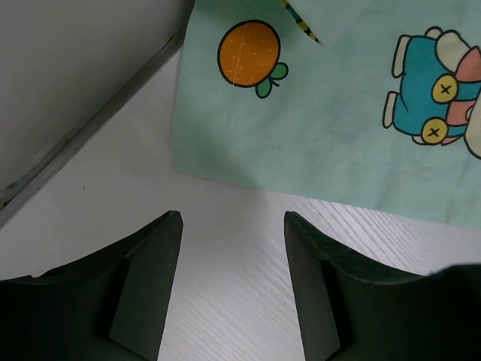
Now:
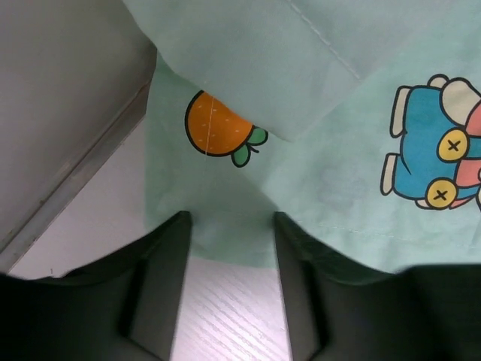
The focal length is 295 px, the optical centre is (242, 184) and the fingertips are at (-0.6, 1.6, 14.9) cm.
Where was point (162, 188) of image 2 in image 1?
[192, 113]
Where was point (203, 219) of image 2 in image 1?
[227, 144]
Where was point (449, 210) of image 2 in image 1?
[440, 146]
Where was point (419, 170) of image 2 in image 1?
[416, 109]
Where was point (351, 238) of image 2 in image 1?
[356, 167]
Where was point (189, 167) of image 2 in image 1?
[217, 95]
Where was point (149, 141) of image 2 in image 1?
[185, 69]
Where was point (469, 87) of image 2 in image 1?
[459, 39]
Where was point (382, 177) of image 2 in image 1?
[384, 112]
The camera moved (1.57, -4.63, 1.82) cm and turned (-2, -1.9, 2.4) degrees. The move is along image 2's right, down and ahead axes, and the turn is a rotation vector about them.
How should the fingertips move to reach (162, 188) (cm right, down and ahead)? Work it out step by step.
In image 1: (192, 113)
Lens distortion: small
With the camera's turn undone = (192, 113) rotated by (2, 1.9, -2.4) degrees = (198, 104)
Parallax in y = 104 − 188 = -84 px
Pixels from centre = 104 − 184 = -80 px
Depth = (focal length × move down − pixels from centre × move ahead) ÷ parallax = (295 × (-4.63) − (-80) × 1.82) ÷ (-84) = (-1365.85 − (-145.6)) ÷ (-84) = -1220.25 ÷ (-84) = 14.5 cm
Right of the camera = (x − centre x) × depth ÷ focal length = (162 − 242) × 14.5 ÷ 295 = -3.9 cm
Down from the camera = (y − centre y) × depth ÷ focal length = (188 − 184) × 14.5 ÷ 295 = 0.2 cm
From the fingertips = (right, down, depth) − fingertips = (-3.9, 0.2, 14.5) − (-0.6, 1.6, 14.9) = (-3.3, -1.4, -0.4) cm
Between the fingers? maybe
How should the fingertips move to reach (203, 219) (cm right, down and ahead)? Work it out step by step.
In image 1: (227, 144)
Lens distortion: small
With the camera's turn undone = (227, 144) rotated by (2, 1.9, -2.4) degrees = (235, 134)
Parallax in y = 134 − 219 = -85 px
Pixels from centre = 134 − 184 = -50 px
Depth = (focal length × move down − pixels from centre × move ahead) ÷ parallax = (295 × (-4.63) − (-50) × 1.82) ÷ (-85) = (-1365.85 − (-91)) ÷ (-85) = -1274.85 ÷ (-85) = 15.0 cm
Right of the camera = (x − centre x) × depth ÷ focal length = (203 − 242) × 15.0 ÷ 295 = -2.0 cm
Down from the camera = (y − centre y) × depth ÷ focal length = (219 − 184) × 15.0 ÷ 295 = 1.8 cm
From the fingertips = (right, down, depth) − fingertips = (-2.0, 1.8, 15.0) − (-0.6, 1.6, 14.9) = (-1.4, 0.2, 0.1) cm
Between the fingers? yes
